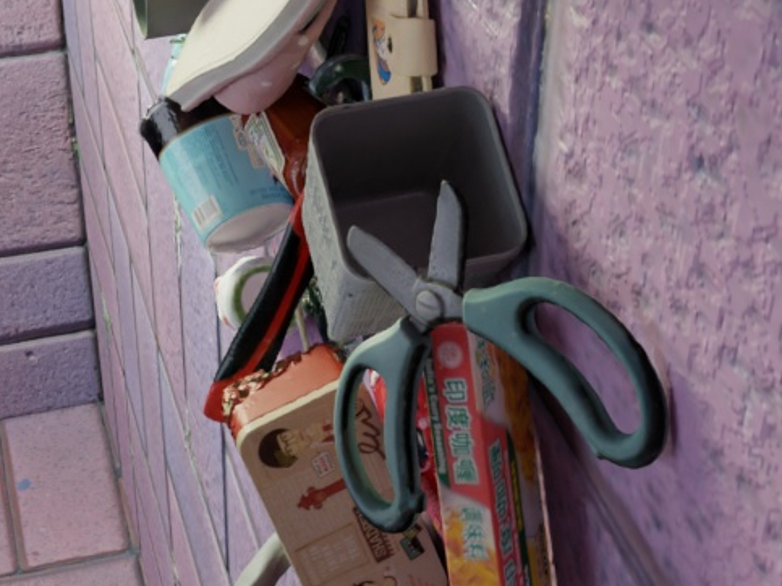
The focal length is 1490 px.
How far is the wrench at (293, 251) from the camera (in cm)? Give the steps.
Edges: (326, 62), (223, 422)
True size across the line of sight ≈ 23.0 cm
Apparent size = √((326 − 223)² + (422 − 62)²) = 374 px
Distance = focal length × true size ÷ apparent size = 1490 × 23.0 ÷ 374 = 91.6 cm
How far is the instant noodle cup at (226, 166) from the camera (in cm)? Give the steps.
Edges: (161, 98), (262, 244)
True size across the line of sight ≈ 14.2 cm
Apparent size = √((262 − 161)² + (244 − 98)²) = 178 px
Distance = focal length × true size ÷ apparent size = 1490 × 14.2 ÷ 178 = 118.9 cm
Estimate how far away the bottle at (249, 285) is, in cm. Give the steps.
Edges: (217, 315), (304, 315)
True size across the line of sight ≈ 7.3 cm
Apparent size = 304 − 217 = 87 px
Distance = focal length × true size ÷ apparent size = 1490 × 7.3 ÷ 87 = 125.0 cm
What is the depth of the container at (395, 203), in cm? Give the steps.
Edges: (334, 106), (385, 328)
True size across the line of sight ≈ 11.4 cm
Apparent size = √((385 − 334)² + (328 − 106)²) = 228 px
Distance = focal length × true size ÷ apparent size = 1490 × 11.4 ÷ 228 = 74.5 cm
